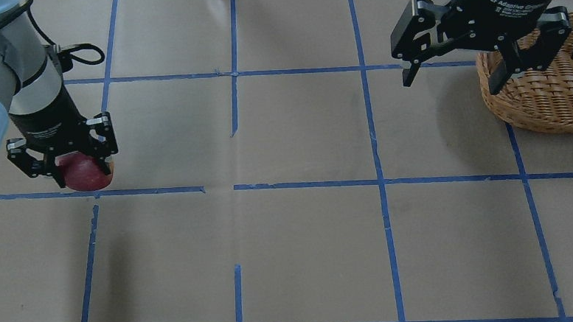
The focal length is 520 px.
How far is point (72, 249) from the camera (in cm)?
85.8
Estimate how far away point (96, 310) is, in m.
0.81
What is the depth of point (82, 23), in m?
1.06
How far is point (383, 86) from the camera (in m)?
0.95
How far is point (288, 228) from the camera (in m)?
0.85
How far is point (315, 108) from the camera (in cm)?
94.1
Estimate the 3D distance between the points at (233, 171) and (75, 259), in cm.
30.4
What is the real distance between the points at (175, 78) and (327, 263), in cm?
45.1
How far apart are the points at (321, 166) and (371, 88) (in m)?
0.19
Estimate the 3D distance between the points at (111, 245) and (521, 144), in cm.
72.2
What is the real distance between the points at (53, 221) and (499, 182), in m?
0.76
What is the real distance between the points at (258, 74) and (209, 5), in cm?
19.8
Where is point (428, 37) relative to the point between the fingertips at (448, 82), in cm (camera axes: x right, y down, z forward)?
-4.2, -3.3, -5.2
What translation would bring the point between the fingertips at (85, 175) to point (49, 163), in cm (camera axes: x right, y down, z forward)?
-2.9, -1.4, -7.0
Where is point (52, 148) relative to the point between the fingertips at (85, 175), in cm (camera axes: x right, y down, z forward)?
-1.6, -3.1, -9.4
